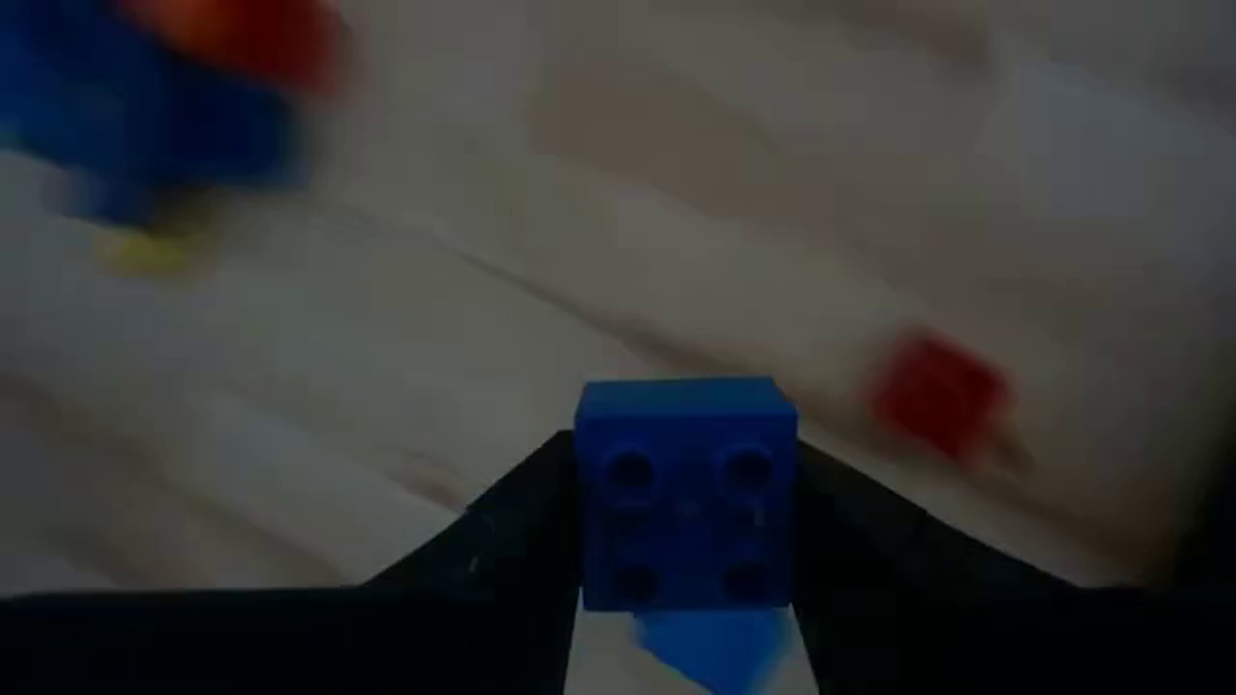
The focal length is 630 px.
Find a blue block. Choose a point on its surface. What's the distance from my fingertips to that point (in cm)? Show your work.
Where the fingertips would meet: at (683, 457), depth ≈ 10.9 cm
Blue block: at (684, 441), depth ≈ 8.8 cm
Forward = object depth - fingertip depth = 8.8 - 10.9 = -2.1 cm
Right of the fingertips ≈ -0.2 cm
Down from the fingertips ≈ -0.6 cm
Total distance = √(forward² + right² + down²) = √((-2.1)² + (-0.2)² + (-0.6)²) = 2.2 cm
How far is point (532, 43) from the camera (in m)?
0.23
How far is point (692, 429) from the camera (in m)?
0.09
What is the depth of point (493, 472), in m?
0.24
